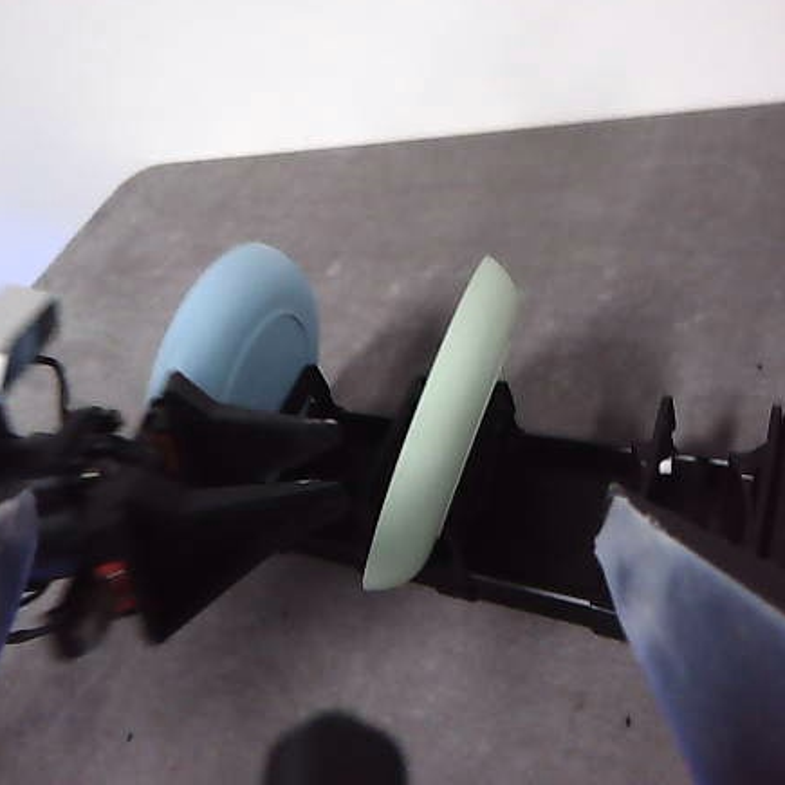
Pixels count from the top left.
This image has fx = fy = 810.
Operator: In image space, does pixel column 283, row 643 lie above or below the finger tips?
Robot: In the photo, pixel column 283, row 643 is below the finger tips.
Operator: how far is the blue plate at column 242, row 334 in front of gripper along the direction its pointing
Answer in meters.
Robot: 0.34 m along the approach axis.
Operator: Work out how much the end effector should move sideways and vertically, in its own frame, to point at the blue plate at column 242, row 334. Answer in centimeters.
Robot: The gripper should go 5 cm left and 9 cm down.
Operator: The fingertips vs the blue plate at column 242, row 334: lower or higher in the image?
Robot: In the image, the fingertips appear lower than the blue plate at column 242, row 334.
